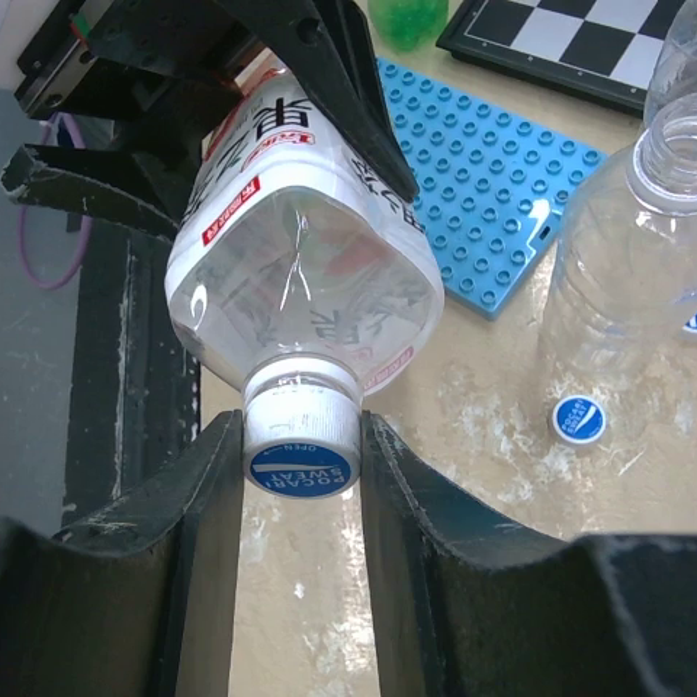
Input: To reach the labelled bottle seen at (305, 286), which way would the small blue cap seen at (580, 420) need to slide across the image, right or left?
Output: Left.
Input: Using the labelled bottle as the baseline, is the small blue cap seen at (580, 420) closer to the camera or farther from it?
Output: Farther.
Input: Would you say the small blue cap seen at (580, 420) is wider than 41 millimetres?
Output: No.
Input: In the image, should the small blue cap seen at (580, 420) move up or down to reach the labelled bottle?
Output: Up.
